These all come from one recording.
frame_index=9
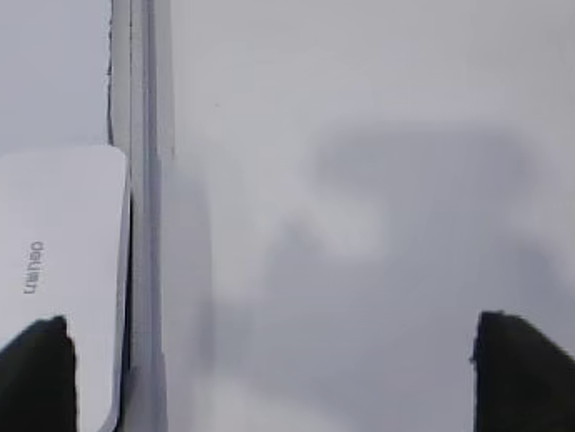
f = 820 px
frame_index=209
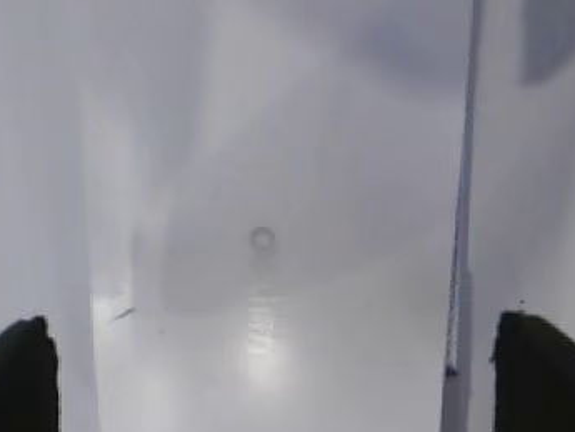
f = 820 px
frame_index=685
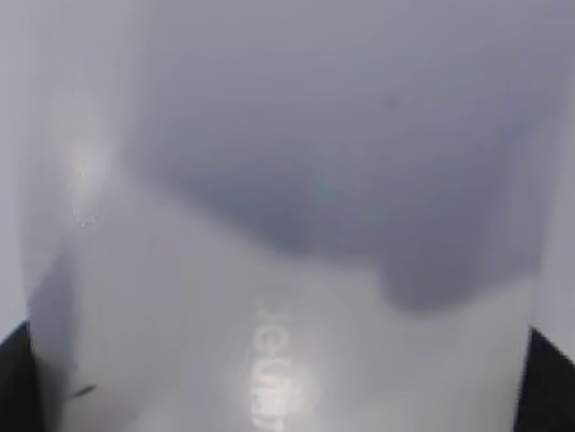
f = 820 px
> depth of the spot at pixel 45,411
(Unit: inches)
4.1in.
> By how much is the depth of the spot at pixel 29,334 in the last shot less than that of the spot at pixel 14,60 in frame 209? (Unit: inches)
2.9in.
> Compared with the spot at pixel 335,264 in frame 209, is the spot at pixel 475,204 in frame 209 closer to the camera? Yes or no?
No.
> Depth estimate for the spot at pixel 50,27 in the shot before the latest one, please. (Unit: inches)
7.0in.
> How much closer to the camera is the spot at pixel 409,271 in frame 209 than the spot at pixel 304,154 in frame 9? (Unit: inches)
8.1in.
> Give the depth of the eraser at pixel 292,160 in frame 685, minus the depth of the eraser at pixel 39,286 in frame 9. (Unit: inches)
-7.9in.
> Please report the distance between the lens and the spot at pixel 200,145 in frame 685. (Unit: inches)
3.5in.
